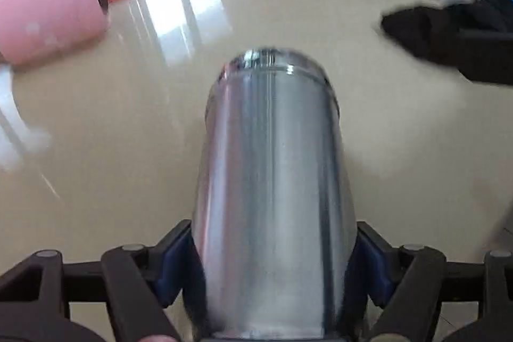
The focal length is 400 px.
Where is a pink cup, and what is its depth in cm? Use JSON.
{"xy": [41, 19], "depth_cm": 28.2}
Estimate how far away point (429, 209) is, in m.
0.181
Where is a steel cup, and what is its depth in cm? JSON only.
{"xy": [272, 181], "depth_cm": 11.7}
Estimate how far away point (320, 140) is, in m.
0.132
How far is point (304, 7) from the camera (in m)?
0.328
